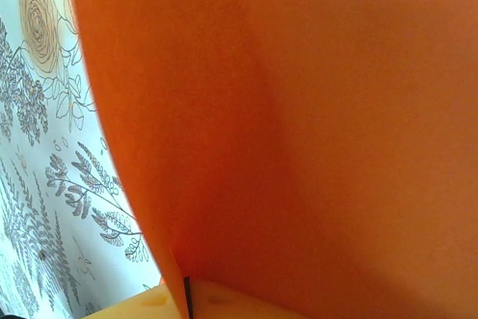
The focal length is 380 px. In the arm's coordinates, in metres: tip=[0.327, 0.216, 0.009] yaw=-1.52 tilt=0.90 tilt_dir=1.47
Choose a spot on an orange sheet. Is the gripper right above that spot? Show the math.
Orange sheet: pixel (290, 79)
Where the gripper would land: (208, 286)
Offset right in the image: about 0.021 m
Offset up in the image: about 0.055 m
Image right, in the arm's axes = (cos(yaw), sin(yaw)) = (cos(-1.52), sin(-1.52)) = (0.051, -0.999)
Image up, in the arm's axes = (-sin(yaw), cos(yaw)) = (0.999, 0.051)
Move = offset right * image right + offset up * image up = 0.021 * (0.051, -0.999) + 0.055 * (0.999, 0.051) = (0.056, -0.018) m
Goal = tip + move = (0.327, 0.216) + (0.056, -0.018) = (0.383, 0.198) m
Length of the move = sqrt(0.056^2 + (-0.018)^2) = 0.059 m
Lined up (within 0.02 m)? 0.059 >= 0.02, so no
